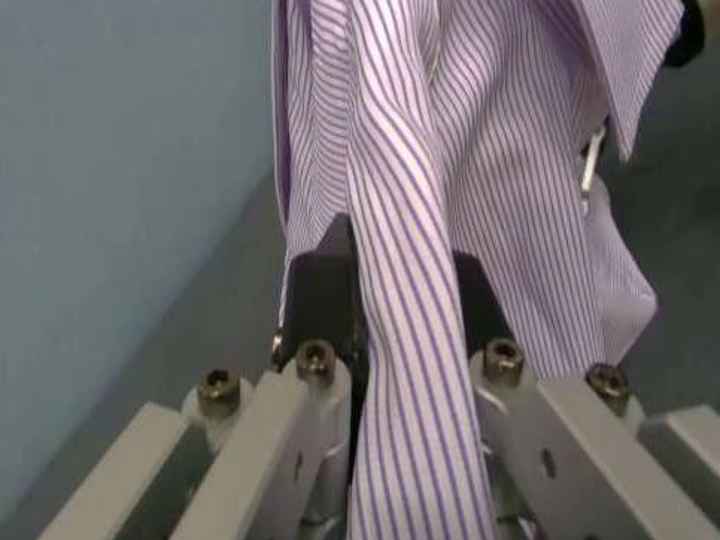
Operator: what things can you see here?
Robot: a striped shirt and gripper jaws with bolts
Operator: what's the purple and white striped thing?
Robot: a shirt
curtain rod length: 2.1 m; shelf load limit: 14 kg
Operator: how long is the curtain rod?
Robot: the curtain rod is 2.1 m long.
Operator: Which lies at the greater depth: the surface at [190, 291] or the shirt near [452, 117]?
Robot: the surface at [190, 291]
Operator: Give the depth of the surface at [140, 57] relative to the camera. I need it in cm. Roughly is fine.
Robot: 56cm
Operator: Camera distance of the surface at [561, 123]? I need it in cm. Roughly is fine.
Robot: 18cm
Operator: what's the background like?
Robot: a plain blue-grey area next to a darker grey one
